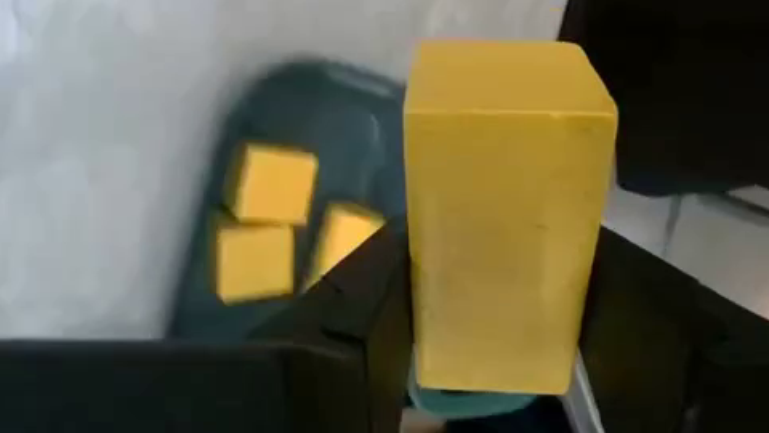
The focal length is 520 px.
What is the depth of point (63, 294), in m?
0.213
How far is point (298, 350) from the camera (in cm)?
4.2
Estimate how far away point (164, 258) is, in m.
0.232
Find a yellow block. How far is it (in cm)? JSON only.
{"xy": [507, 214], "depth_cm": 8.2}
